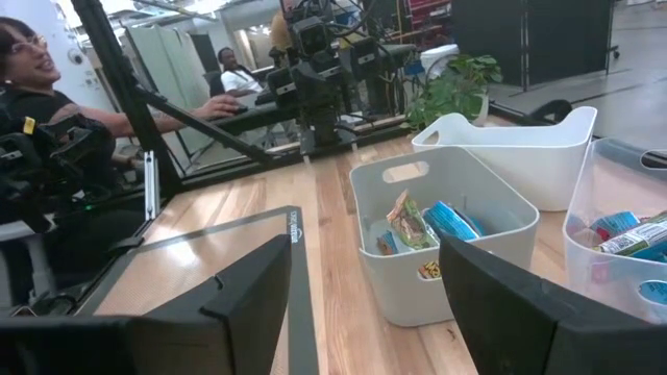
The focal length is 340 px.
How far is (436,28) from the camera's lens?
4426 millimetres

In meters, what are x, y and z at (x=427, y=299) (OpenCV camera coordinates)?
(0.073, 0.087, 0.266)

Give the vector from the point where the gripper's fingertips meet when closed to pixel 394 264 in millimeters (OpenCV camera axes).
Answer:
(34, 37, 142)

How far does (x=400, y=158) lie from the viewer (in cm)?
42.0

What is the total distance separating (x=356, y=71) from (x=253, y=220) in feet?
0.965

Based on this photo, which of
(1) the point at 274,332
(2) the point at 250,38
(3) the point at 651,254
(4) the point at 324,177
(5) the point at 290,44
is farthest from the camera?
(2) the point at 250,38

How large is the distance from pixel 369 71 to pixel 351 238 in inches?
11.52

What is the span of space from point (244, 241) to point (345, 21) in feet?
1.428

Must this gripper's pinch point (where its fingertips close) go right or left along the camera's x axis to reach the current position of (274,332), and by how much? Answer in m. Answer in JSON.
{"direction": "left", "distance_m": 0.026}

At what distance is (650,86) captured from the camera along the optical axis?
11.461ft

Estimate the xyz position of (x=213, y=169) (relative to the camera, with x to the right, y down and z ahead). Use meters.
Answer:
(-0.285, -0.047, 0.793)

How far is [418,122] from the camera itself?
648 millimetres

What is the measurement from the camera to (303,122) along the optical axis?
0.747m

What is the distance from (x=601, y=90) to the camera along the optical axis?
11.919 ft

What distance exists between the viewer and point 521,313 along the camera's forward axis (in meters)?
0.066

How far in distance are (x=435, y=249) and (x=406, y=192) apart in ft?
0.564

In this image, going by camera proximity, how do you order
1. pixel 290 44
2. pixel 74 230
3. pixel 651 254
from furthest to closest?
pixel 74 230, pixel 290 44, pixel 651 254

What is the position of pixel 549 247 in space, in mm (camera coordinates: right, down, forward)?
(216, 59, 338)

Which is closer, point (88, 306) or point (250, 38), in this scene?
point (88, 306)

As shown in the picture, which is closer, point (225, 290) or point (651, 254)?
point (225, 290)

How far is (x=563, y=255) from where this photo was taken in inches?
12.76

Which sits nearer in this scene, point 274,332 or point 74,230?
point 274,332

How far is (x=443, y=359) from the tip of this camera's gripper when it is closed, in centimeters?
19.2

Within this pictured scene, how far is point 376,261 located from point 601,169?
35.0 cm

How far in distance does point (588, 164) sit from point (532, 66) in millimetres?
4234

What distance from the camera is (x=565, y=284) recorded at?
290 mm

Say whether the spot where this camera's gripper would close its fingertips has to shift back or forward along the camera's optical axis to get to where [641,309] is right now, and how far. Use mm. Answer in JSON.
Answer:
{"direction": "forward", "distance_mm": 90}
